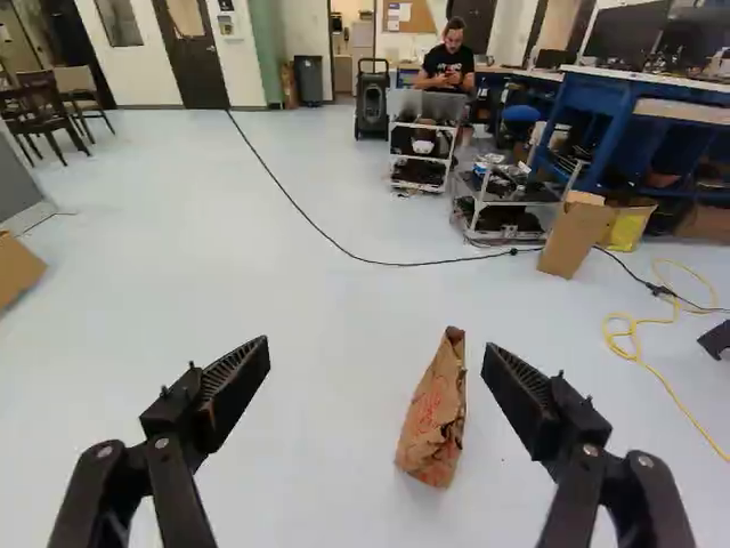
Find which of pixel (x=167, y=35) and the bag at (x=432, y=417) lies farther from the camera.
The farther one is pixel (x=167, y=35).
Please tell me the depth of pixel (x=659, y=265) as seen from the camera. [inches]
Approximately 68.9 inches.
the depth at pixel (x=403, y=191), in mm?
Approximately 2528 millimetres.
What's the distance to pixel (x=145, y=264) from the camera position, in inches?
That's 63.5 inches.
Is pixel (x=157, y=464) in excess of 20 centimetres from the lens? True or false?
false
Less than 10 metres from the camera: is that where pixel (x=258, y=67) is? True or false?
true
